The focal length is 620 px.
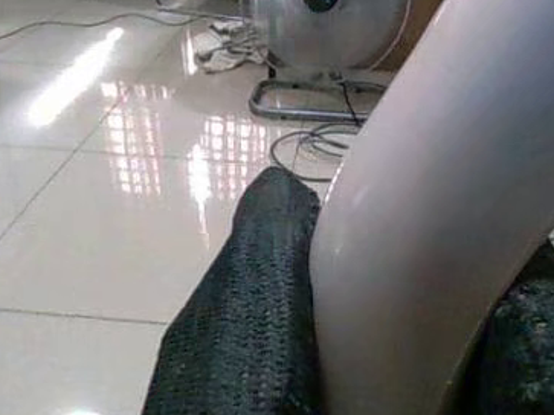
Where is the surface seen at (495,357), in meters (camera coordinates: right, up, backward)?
(0.022, -0.015, -0.061)

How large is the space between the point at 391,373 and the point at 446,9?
4.0cm

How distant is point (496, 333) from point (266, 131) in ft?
4.66

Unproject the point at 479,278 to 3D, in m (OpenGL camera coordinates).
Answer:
(0.020, -0.007, -0.061)

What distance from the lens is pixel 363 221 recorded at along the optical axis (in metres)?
0.07

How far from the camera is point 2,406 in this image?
85.7cm

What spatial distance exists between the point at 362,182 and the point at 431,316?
1.6 centimetres

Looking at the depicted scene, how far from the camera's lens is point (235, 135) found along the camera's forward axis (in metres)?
1.46

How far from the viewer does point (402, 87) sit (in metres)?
0.07

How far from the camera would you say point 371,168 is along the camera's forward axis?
0.07 metres

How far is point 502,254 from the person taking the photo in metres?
0.06

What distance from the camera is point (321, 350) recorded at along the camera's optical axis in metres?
0.07

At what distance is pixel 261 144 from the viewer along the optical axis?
142.1 centimetres

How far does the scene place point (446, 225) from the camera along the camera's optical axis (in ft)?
0.20

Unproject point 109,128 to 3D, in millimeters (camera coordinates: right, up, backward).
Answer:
(-395, 187, -1486)
